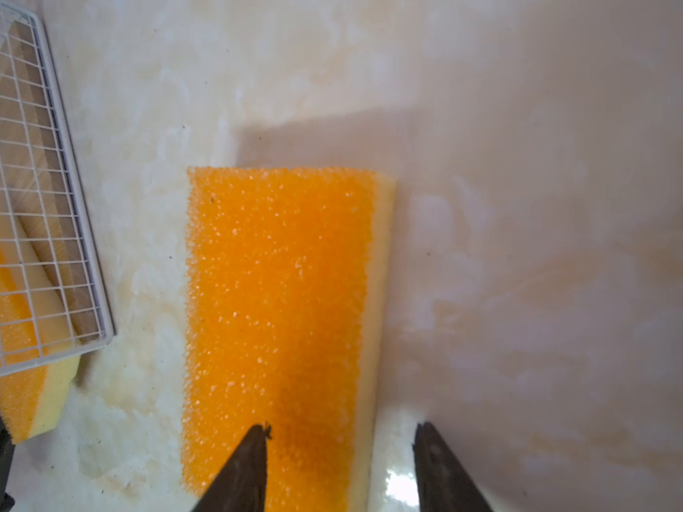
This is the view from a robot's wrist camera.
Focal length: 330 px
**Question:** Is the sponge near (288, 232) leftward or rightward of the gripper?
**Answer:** Left.

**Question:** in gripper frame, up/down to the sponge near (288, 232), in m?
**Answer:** 0.050 metres up.

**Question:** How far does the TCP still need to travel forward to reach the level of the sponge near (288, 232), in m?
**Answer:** 0.028 metres.

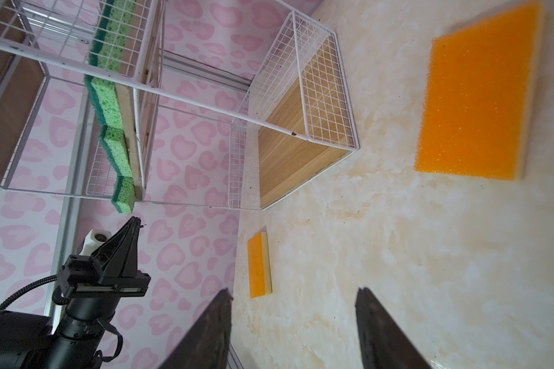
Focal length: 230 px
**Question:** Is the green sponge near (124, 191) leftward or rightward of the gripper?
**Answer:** Left.

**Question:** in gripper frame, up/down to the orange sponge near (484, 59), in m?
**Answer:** 0.080 metres up.

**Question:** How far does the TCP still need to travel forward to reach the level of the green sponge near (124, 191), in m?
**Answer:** 0.228 metres.

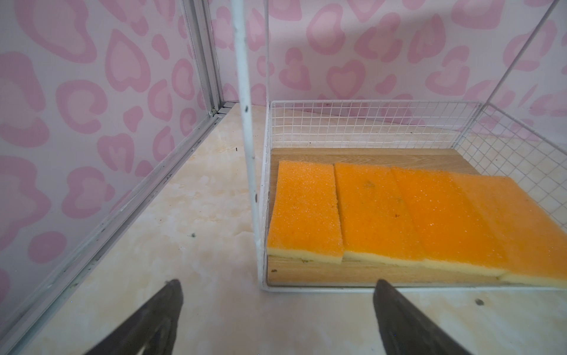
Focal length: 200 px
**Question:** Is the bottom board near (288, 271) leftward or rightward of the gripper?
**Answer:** Right.

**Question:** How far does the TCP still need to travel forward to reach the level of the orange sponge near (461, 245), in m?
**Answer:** 0.071 metres.

